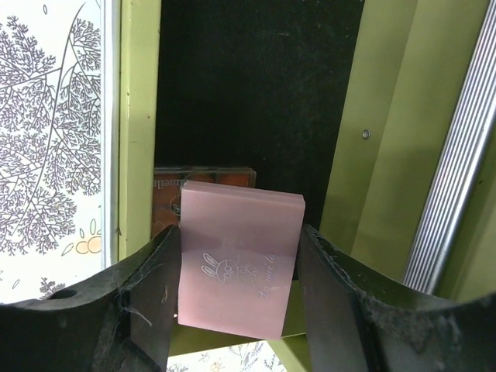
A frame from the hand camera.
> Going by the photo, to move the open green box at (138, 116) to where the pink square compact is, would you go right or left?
Right.
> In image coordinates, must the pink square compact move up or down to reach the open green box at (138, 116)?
Up.
